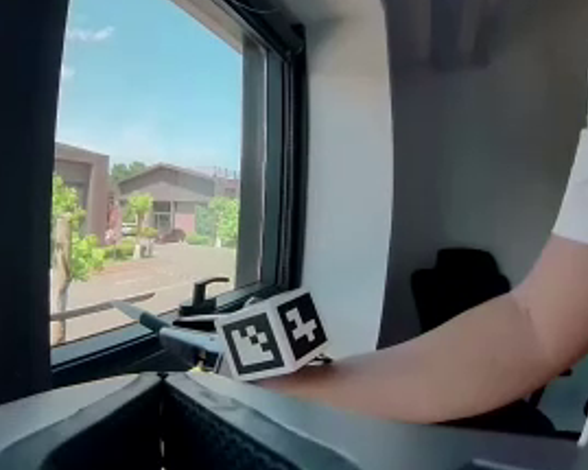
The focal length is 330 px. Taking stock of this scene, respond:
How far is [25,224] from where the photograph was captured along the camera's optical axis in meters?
0.256

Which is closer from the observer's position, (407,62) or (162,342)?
(162,342)

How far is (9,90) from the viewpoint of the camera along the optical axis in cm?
21.7

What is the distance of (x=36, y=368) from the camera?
0.285 m

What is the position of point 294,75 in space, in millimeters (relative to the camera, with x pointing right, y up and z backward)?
(24, 506, -1029)

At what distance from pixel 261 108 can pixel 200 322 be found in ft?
2.607

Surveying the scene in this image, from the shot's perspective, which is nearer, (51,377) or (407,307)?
(51,377)

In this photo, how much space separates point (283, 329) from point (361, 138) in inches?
32.97

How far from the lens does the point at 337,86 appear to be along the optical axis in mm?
1031

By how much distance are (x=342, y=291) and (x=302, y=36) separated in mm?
834

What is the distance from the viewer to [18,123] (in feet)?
0.764

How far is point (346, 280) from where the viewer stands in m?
1.060

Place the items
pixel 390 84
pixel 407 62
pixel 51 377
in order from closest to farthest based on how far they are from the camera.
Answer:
pixel 51 377 < pixel 390 84 < pixel 407 62

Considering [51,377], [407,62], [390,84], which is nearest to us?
[51,377]

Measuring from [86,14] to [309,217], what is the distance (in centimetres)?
84.5

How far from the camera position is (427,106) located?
6.257 feet

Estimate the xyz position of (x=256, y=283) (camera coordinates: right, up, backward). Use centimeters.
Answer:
(-11.0, -14.9, -103.6)

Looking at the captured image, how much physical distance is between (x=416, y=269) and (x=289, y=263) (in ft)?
3.307

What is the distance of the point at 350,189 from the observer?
3.416 feet

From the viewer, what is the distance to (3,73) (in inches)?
8.14

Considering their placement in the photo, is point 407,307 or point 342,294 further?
point 407,307

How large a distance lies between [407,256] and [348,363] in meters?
1.715

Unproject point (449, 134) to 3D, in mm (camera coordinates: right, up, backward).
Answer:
(884, 530, -1880)
